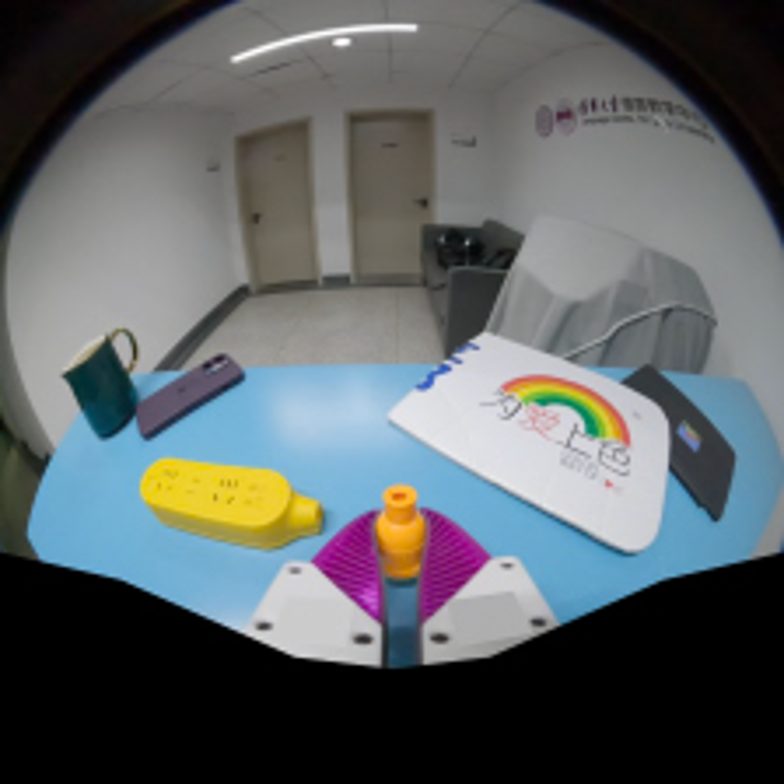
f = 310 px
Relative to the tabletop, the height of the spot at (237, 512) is 3.3 centimetres.
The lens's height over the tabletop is 20.8 centimetres.
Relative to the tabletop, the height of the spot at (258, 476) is 3.2 centimetres.
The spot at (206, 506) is 3.4 centimetres above the tabletop.
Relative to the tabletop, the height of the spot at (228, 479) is 3.2 centimetres.
